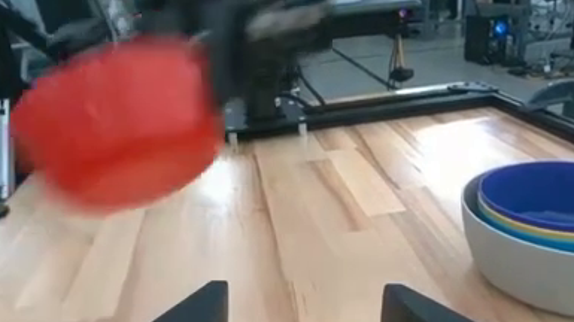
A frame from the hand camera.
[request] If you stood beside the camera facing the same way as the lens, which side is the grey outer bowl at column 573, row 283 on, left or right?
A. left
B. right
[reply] B
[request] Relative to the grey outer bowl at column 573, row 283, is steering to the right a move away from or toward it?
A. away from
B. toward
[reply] B
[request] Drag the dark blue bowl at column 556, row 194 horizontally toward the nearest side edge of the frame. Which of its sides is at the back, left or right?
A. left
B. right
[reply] A
